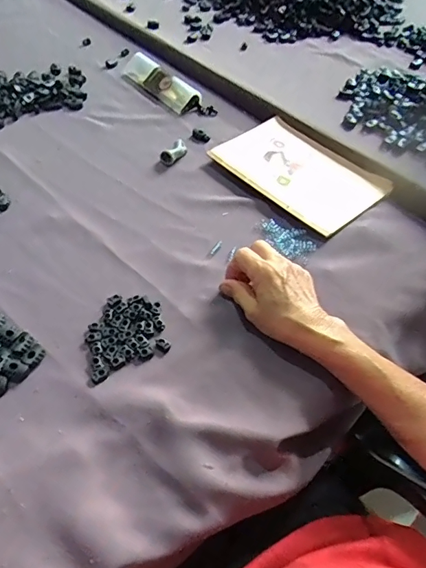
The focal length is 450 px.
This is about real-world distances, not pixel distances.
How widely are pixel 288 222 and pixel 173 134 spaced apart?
0.24 meters

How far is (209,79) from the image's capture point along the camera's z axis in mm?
756

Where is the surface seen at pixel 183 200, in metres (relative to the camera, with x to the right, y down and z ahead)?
(-0.038, -0.106, 0.575)

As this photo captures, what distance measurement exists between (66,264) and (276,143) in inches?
13.37

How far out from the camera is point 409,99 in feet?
2.24

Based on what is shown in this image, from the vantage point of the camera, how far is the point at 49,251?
507mm

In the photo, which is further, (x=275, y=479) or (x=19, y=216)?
(x=19, y=216)

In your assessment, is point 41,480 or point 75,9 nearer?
point 41,480

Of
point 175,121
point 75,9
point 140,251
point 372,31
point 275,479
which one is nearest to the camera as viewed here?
point 275,479

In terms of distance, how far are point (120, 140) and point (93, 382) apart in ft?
1.26

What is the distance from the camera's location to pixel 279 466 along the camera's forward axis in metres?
0.40

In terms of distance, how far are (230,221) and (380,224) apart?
183 mm

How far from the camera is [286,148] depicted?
63.2cm

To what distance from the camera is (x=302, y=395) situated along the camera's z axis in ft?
1.38

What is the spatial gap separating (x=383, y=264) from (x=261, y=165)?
21.1 cm

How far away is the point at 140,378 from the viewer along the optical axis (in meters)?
0.41

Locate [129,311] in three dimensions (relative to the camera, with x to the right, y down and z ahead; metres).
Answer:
(-0.084, 0.028, 0.455)

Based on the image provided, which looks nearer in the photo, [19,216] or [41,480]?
[41,480]

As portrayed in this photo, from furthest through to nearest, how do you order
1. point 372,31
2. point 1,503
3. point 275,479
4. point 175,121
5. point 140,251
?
point 372,31 → point 175,121 → point 140,251 → point 275,479 → point 1,503

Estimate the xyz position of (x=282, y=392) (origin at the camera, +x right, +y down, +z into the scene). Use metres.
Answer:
(0.064, 0.101, 0.418)

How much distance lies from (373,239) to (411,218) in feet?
0.26

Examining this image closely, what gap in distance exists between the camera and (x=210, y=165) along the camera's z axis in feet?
2.02

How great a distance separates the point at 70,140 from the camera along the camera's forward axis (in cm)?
63.8
